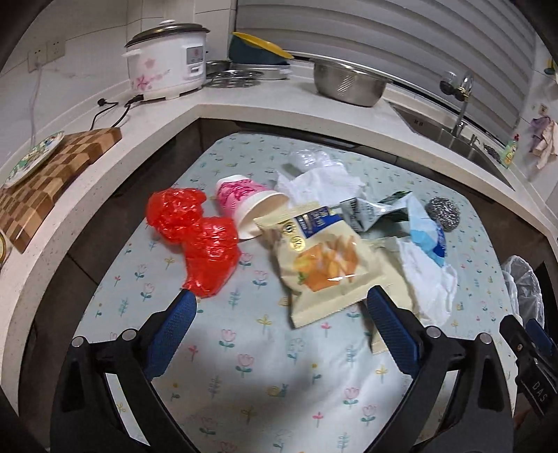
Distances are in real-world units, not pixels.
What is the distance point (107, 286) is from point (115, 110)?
561 millimetres

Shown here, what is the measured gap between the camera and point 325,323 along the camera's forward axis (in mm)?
205

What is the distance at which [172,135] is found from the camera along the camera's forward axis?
1.257 ft

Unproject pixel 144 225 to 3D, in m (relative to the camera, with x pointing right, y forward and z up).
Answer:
(-0.201, 0.274, 0.001)

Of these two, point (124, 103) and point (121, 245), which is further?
point (124, 103)

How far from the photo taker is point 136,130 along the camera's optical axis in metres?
0.33

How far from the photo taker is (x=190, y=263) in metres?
0.21

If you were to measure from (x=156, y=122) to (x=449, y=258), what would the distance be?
1.998 feet

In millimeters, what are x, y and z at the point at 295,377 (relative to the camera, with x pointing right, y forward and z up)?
(15, 165, -142)

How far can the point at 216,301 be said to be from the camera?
213mm

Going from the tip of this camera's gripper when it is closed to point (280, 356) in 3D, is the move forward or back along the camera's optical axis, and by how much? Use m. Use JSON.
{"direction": "forward", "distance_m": 0.049}

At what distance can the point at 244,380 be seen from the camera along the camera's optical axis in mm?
160

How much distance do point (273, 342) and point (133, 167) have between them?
34.1cm

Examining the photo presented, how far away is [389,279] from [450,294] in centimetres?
9.6

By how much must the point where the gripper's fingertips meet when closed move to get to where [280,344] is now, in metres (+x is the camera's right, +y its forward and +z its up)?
(0.001, 0.057, -0.081)

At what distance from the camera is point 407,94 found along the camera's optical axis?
0.74m

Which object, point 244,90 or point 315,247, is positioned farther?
point 244,90

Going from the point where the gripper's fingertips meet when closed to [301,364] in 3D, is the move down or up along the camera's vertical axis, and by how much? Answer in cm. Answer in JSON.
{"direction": "down", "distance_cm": 9.8}

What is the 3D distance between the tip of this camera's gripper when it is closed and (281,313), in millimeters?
97

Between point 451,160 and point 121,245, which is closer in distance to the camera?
point 121,245

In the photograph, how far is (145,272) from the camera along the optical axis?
22.3 cm

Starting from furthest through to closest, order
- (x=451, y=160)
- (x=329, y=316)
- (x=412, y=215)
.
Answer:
1. (x=451, y=160)
2. (x=412, y=215)
3. (x=329, y=316)

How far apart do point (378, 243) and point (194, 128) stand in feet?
1.59

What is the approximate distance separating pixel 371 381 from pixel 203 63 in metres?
0.77

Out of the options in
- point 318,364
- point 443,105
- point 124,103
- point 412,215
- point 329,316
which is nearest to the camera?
point 318,364

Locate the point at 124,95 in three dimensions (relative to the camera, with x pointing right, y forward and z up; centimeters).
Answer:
(-63.0, 57.8, 53.2)

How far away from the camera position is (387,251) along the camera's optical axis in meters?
0.23
